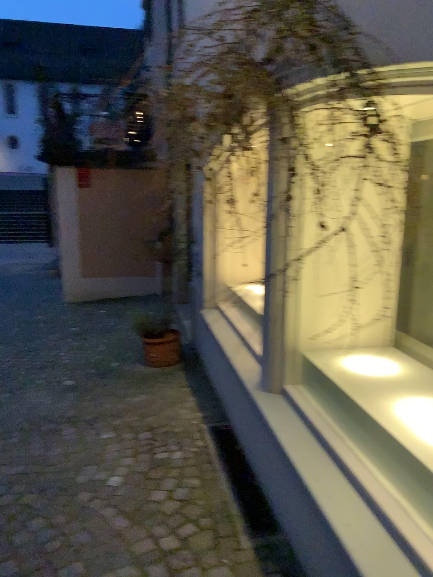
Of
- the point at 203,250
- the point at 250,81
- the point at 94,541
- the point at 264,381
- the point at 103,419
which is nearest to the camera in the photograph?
the point at 250,81

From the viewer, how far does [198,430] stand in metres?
2.99

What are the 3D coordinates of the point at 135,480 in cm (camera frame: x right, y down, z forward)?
(-41, 101, 245)

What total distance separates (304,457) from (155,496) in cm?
90

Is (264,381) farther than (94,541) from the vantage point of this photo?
Yes

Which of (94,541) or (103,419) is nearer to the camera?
(94,541)

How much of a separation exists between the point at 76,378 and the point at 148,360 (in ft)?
2.09

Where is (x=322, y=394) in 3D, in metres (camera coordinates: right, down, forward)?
(0.44, 0.46, 1.97)

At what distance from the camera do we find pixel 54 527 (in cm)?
213

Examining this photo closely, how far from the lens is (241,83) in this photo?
160cm

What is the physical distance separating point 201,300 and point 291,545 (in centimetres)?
233

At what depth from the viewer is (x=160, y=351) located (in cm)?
428

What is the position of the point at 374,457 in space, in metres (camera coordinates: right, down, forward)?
(0.53, 0.58, 1.59)

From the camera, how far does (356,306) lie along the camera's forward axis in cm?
234

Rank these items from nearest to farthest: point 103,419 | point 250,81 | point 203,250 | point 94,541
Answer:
point 250,81
point 94,541
point 103,419
point 203,250

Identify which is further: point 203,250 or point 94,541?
point 203,250

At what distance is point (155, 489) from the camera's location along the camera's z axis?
92.9 inches

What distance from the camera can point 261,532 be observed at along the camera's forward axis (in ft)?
6.59

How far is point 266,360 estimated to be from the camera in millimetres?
2314

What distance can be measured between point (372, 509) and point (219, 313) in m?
2.22

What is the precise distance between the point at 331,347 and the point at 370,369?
293 mm

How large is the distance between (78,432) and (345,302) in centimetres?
190

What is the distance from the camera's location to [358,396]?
1.77m
